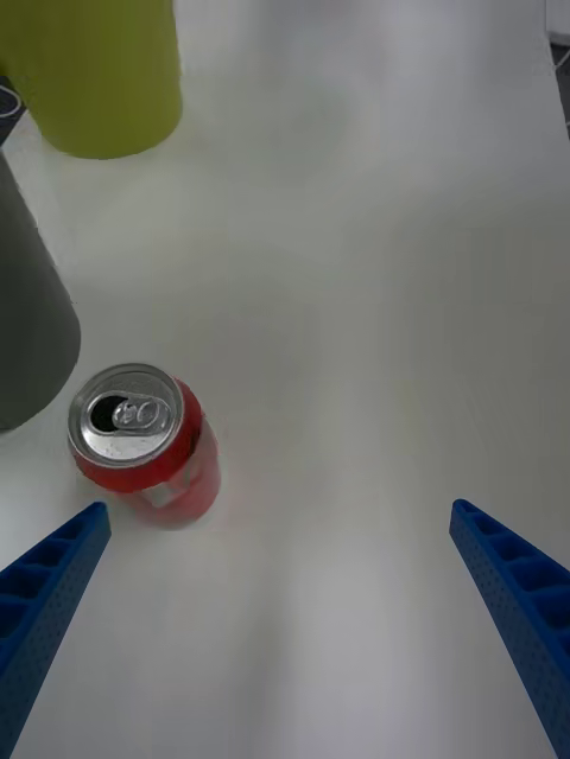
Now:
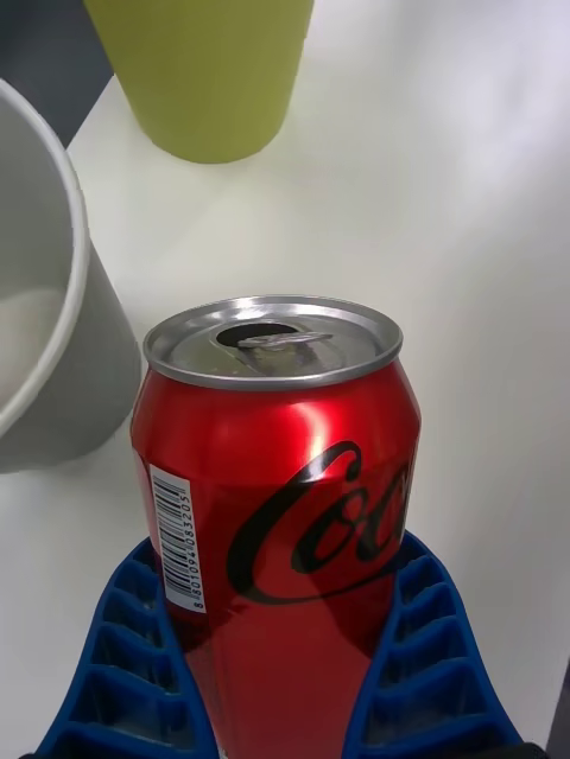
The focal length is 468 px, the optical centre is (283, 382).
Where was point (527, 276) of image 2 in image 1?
[436, 173]
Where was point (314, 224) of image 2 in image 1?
[222, 177]
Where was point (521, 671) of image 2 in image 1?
out of view
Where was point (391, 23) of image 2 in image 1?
[251, 36]
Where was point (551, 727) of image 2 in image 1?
out of view
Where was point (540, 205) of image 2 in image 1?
[426, 123]
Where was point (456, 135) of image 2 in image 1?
[332, 92]
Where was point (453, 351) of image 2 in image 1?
[388, 243]
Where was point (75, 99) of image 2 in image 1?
out of view
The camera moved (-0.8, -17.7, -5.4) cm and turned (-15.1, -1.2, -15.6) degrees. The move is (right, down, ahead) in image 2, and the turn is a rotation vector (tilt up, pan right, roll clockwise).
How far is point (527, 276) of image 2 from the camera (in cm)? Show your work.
In image 1: (436, 173)
Lens distortion: small
Without the rotation = (436, 173) rotated by (15.1, 1.2, 15.6) degrees = (550, 63)
Disparity in y = 63 - 276 = -213 px
Pixels from centre = 63 - 382 = -319 px
Depth = (focal length · move down - pixels from centre · move ahead) / disparity = (468 · (-17.7) - (-319) · (-5.4)) / (-213) = (-8283.6 - 1722.6) / (-213) = -10006.2 / (-213) = 47.0 cm
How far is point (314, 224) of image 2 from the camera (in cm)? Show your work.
In image 1: (222, 177)
Lens distortion: small
Without the rotation = (222, 177) rotated by (15.1, 1.2, 15.6) degrees = (308, -2)
Disparity in y = -2 - 224 = -226 px
Pixels from centre = -2 - 382 = -384 px
Depth = (focal length · move down - pixels from centre · move ahead) / disparity = (468 · (-17.7) - (-384) · (-5.4)) / (-226) = (-8283.6 - 2073.6) / (-226) = -10357.2 / (-226) = 45.8 cm
